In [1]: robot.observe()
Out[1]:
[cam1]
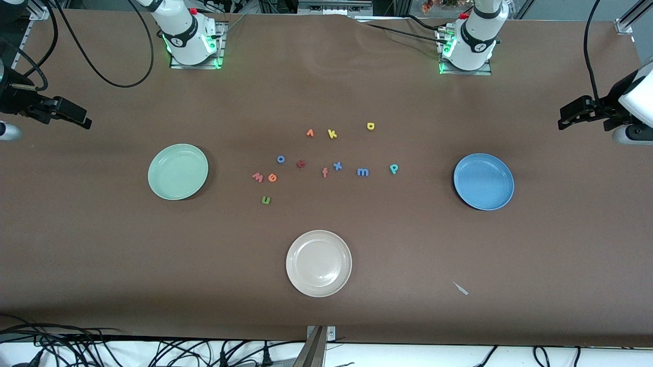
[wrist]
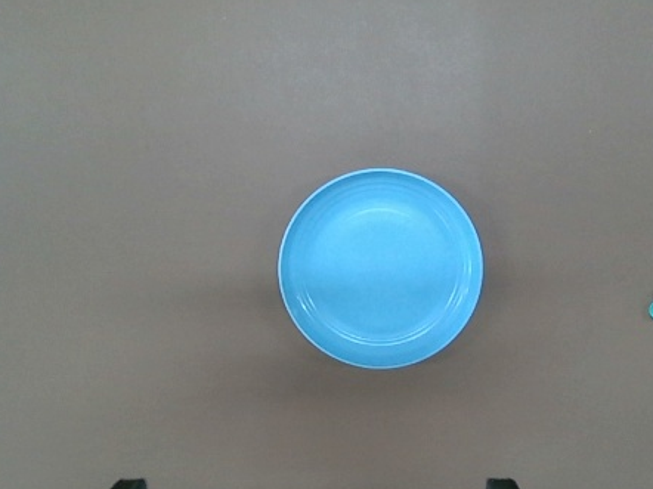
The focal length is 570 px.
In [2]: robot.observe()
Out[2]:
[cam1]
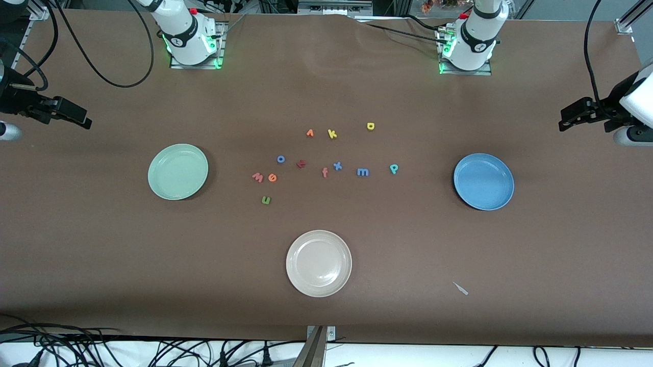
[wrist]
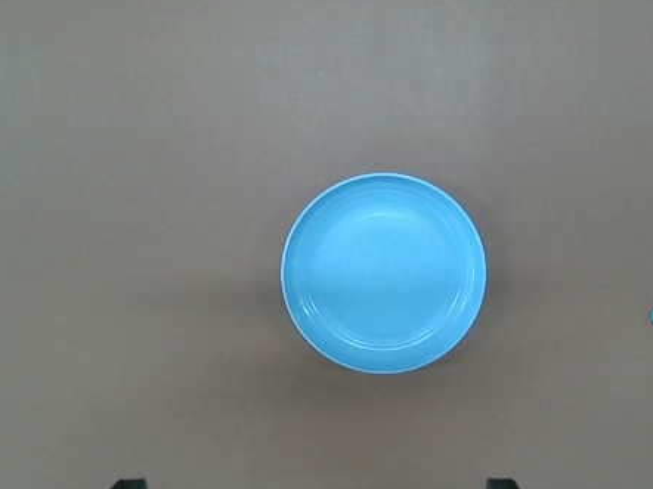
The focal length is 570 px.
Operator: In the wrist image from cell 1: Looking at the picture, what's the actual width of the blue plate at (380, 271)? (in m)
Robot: 0.20 m.
